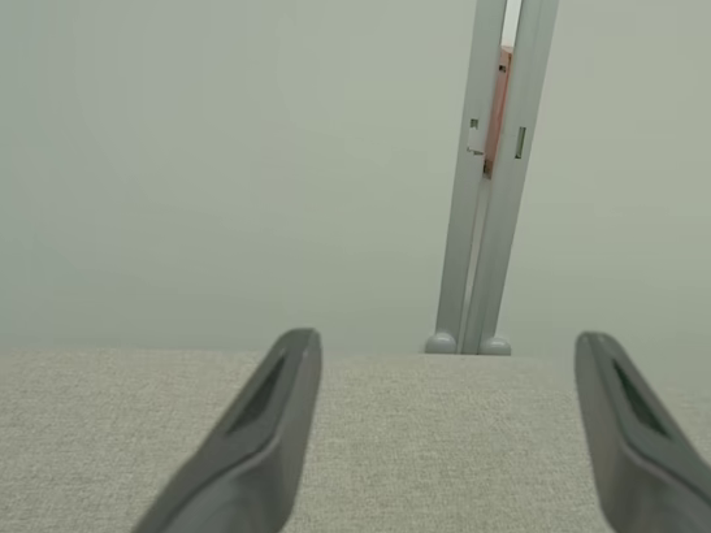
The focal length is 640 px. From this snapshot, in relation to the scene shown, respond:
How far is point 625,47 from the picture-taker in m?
0.680

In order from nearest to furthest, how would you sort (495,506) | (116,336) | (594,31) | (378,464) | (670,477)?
(670,477) < (495,506) < (378,464) < (594,31) < (116,336)

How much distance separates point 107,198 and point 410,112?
1.112 ft

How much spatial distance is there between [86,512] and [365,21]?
0.537m

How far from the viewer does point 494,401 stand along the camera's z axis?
0.408 meters

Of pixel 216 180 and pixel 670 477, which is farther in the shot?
pixel 216 180

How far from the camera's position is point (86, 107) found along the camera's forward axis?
0.685 metres

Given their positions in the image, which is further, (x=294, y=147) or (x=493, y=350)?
(x=493, y=350)

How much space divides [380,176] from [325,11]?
17.6cm

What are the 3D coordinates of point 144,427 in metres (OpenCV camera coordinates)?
(-0.117, 0.090, 0.363)

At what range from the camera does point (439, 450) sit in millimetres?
350

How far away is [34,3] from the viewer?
650 millimetres

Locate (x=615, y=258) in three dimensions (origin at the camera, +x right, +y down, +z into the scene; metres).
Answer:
(0.325, -0.012, 0.767)

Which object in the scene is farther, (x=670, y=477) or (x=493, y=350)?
(x=493, y=350)

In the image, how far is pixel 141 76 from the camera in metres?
0.678

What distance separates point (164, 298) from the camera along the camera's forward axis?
0.763 m

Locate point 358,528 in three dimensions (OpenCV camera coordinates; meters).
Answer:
(0.001, 0.123, 0.291)

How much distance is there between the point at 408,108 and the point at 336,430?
0.434 meters

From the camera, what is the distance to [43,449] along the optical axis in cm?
34.3

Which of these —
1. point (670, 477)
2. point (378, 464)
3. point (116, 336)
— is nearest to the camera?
point (670, 477)

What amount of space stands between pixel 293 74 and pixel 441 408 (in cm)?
42.5

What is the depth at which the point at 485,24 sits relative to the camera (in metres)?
0.675

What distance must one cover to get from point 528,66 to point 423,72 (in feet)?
0.375
